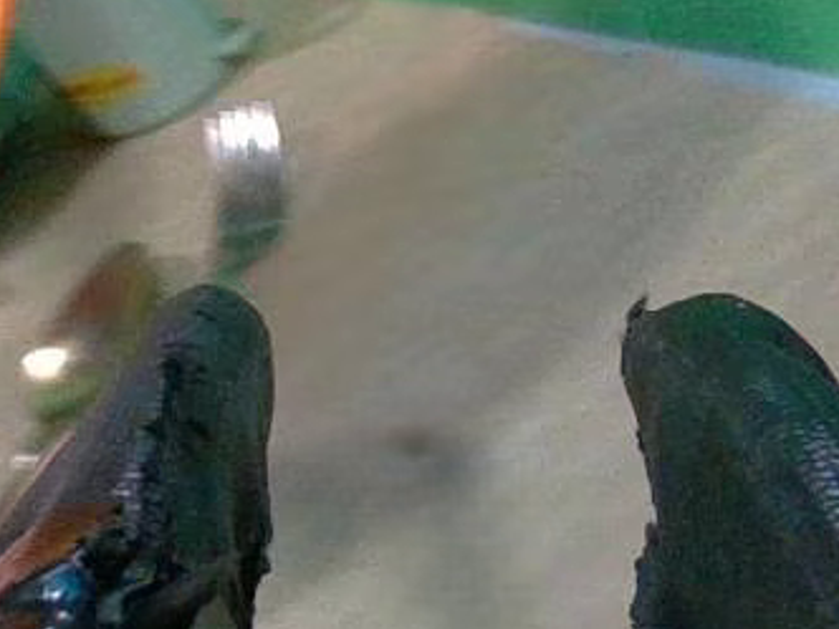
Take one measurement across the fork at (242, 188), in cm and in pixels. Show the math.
Real span: about 2.6 cm
Edges: (215, 191), (286, 184)
Apparent span = sqrt((286 - 215)^2 + (191 - 184)^2) = 71 px
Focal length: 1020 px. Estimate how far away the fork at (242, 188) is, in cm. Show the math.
Distance = focal length * real span / apparent span = 1020 * 2.6 / 71 = 37.4 cm
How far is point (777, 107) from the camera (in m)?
0.285
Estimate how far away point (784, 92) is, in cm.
28.9
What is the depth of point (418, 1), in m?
0.415
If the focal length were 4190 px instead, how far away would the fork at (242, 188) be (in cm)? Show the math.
Distance = focal length * real span / apparent span = 4190 * 2.6 / 71 = 153.4 cm
